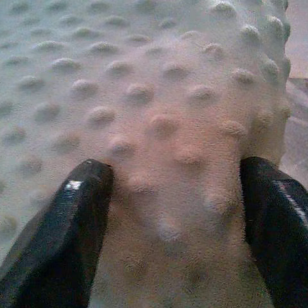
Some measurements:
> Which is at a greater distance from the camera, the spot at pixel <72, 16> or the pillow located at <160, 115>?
The spot at pixel <72, 16>, I'd say.
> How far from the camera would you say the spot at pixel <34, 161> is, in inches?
Around 4.2 in.
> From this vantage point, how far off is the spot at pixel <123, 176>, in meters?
Around 0.099 m.
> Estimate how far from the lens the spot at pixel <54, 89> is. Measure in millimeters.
The camera is 120 mm from the spot at pixel <54, 89>.
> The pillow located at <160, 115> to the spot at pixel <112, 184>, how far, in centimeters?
Straight line: 3.5 cm.
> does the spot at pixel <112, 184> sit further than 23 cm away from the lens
No
